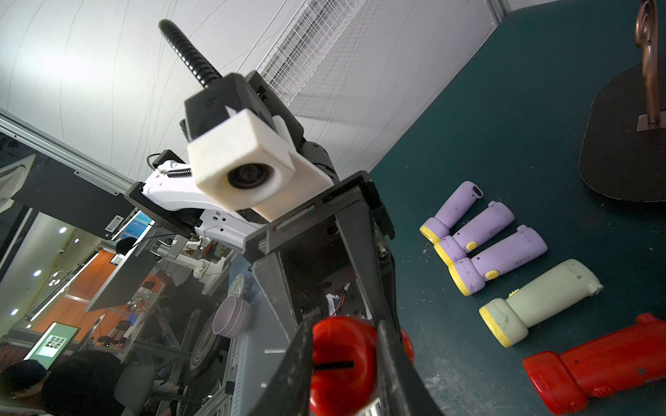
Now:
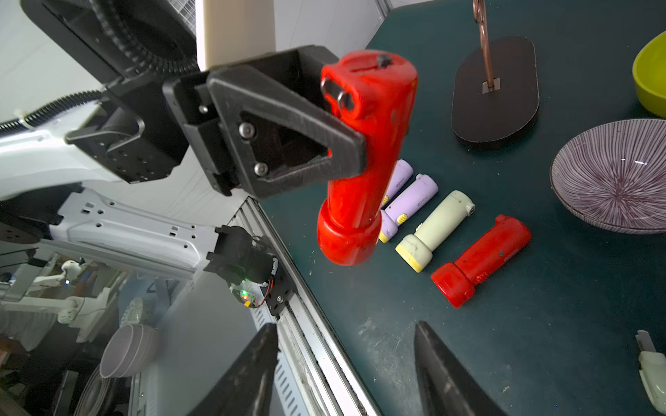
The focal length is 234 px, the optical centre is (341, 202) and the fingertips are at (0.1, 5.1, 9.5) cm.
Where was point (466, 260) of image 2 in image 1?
[579, 360]
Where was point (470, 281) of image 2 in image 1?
[582, 390]
